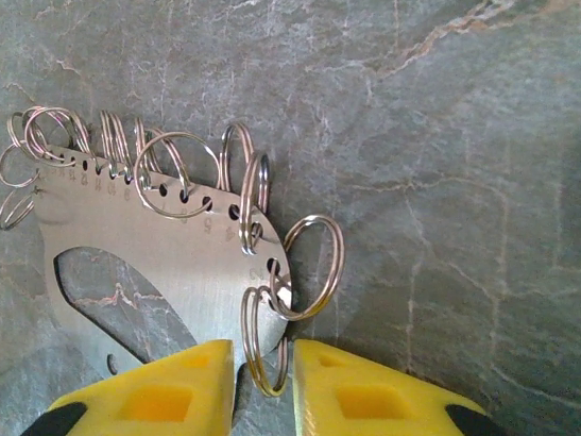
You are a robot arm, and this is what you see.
In tool terms, how much left/right and up/down until the tool tip points at the flat metal plate seen at <175, 260> (m)? Number only. Use signs: + is left and up.
=> [+0.027, +0.003]
In gripper-forward terms, how far away is the flat metal plate seen at <175, 260> from the tips (m)? Number only.
=> 0.035
